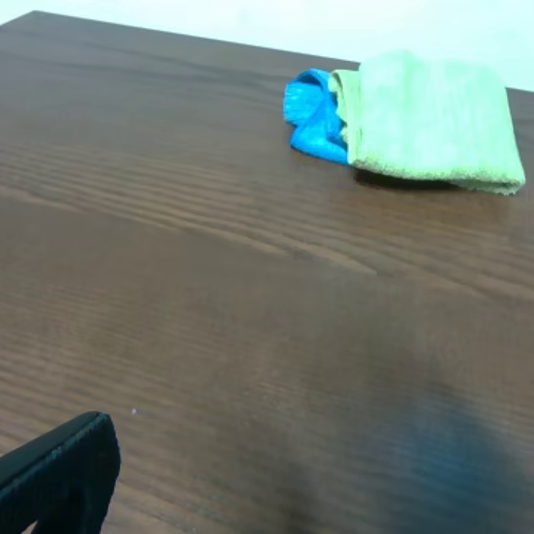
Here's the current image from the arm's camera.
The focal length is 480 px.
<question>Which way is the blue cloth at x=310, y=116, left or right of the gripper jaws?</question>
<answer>Left</answer>
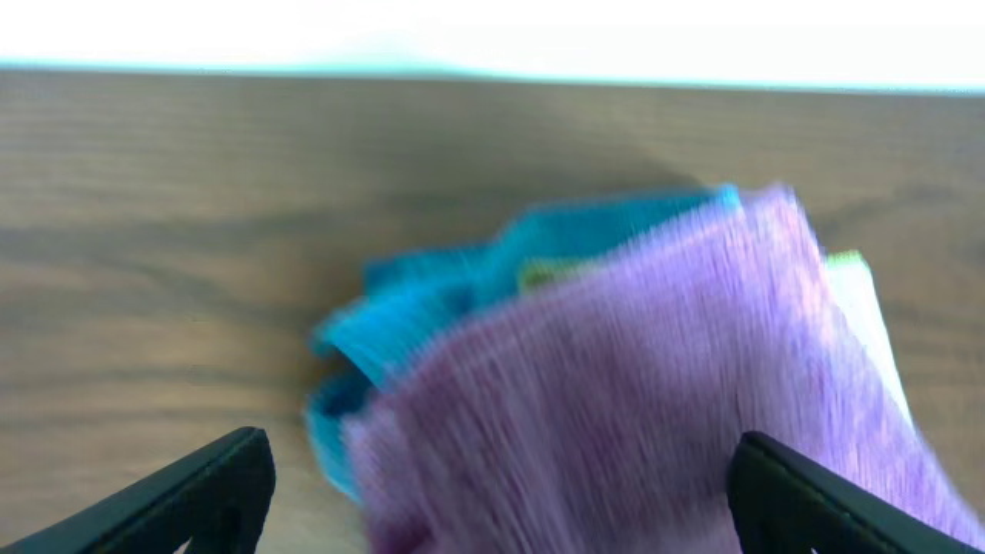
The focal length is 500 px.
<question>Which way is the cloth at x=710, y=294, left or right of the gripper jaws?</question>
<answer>Right</answer>
